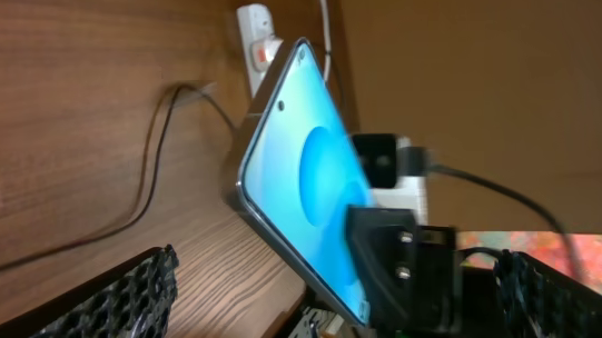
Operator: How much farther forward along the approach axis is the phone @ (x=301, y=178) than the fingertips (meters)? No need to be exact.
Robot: 0.04 meters
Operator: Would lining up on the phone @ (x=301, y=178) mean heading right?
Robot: no
